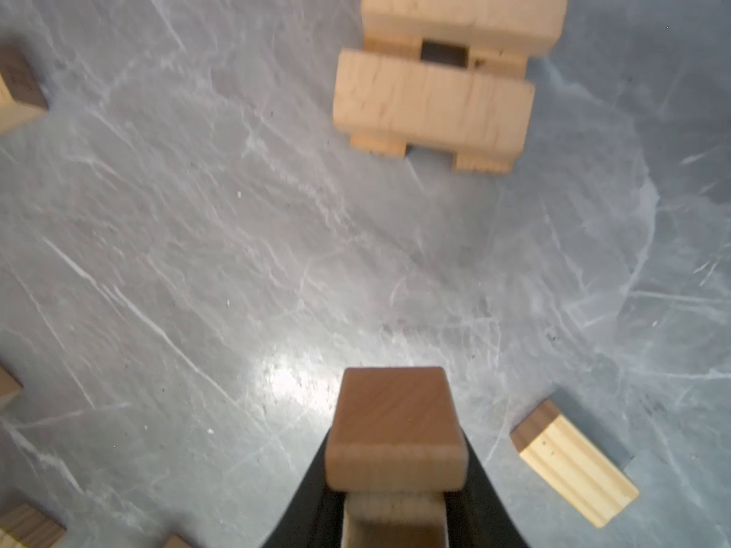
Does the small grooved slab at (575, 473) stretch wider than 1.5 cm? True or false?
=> True
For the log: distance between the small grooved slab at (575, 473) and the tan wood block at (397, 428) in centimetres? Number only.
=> 13.9
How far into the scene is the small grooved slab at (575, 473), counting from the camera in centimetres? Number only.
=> 15.4
